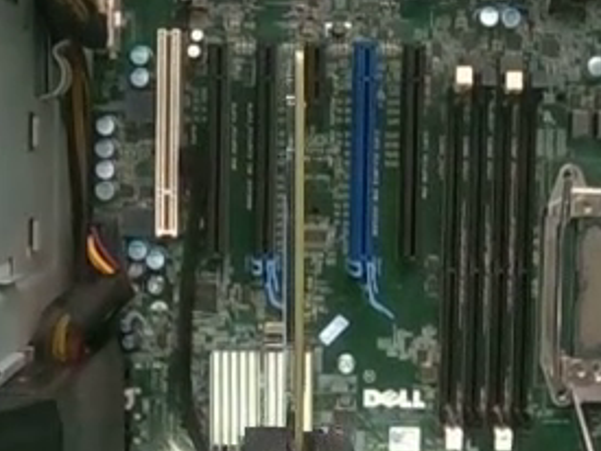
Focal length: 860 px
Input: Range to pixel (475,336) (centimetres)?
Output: About 37.1 cm.
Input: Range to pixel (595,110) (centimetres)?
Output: About 36.5 cm.
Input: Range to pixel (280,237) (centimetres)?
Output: About 36.9 cm.
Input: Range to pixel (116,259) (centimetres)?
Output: About 33.7 cm.
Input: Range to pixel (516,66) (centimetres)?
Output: About 35.4 cm.
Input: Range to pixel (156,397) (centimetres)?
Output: About 37.5 cm.
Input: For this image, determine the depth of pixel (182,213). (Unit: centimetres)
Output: About 35.6 cm.
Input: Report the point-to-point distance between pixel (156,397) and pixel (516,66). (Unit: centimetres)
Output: About 20.7 cm.
